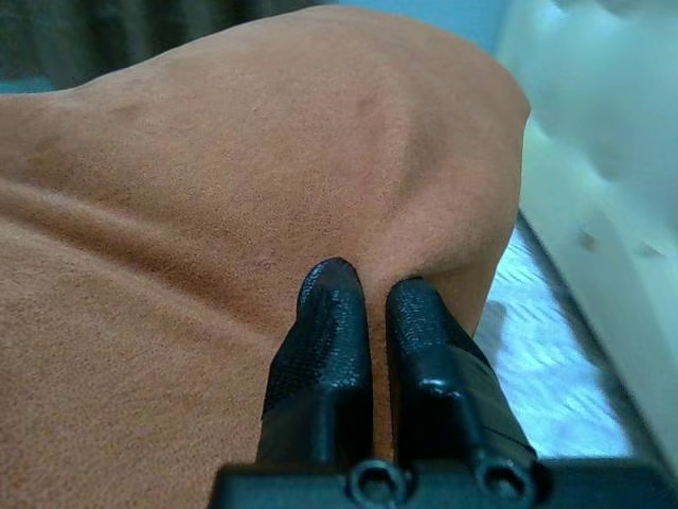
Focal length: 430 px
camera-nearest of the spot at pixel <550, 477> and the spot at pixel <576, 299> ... the spot at pixel <550, 477>
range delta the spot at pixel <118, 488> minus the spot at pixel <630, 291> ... -12.9 in
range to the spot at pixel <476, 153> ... 5.9 in
